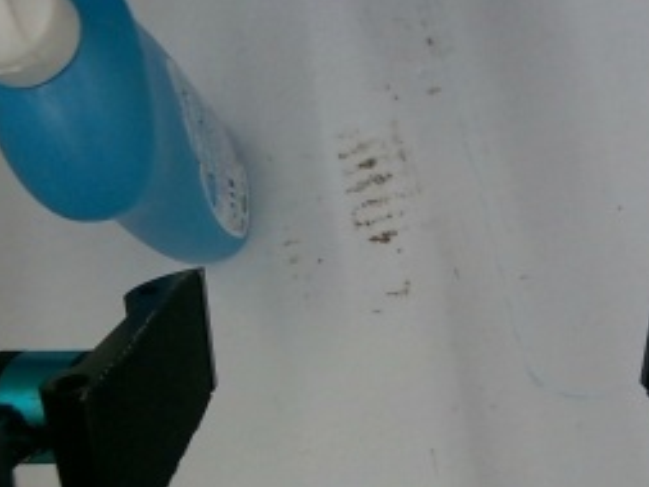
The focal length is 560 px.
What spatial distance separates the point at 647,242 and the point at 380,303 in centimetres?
16.1

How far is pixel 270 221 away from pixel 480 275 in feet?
0.42

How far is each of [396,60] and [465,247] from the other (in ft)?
0.40

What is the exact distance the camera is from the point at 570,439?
0.985 feet

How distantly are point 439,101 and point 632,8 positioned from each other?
0.441 feet

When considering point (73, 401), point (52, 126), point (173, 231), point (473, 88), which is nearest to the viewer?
point (73, 401)

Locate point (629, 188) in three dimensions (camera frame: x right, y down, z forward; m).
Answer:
(0.182, -0.033, 0.318)

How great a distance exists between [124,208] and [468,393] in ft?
0.70

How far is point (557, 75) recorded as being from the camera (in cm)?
33.2

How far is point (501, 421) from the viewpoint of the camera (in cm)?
30.5

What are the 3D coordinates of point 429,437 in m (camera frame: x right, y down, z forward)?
(0.060, 0.110, 0.308)

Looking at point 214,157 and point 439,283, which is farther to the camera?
point 439,283

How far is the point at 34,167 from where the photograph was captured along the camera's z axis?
18.0 cm

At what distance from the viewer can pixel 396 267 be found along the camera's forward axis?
32.4 cm

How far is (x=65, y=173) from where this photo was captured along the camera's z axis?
0.588 ft

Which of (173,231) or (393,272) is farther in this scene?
(393,272)

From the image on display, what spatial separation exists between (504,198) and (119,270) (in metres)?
0.23

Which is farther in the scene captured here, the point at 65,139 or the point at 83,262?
the point at 83,262

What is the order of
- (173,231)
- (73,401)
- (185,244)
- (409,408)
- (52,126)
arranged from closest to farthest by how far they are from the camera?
(73,401) → (52,126) → (173,231) → (185,244) → (409,408)

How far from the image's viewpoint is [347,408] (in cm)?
31.5

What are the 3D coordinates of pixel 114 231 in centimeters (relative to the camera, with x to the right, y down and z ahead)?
(-12.4, -0.7, 34.4)

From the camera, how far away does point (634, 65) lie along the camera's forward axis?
329 millimetres

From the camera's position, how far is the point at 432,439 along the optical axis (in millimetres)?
308
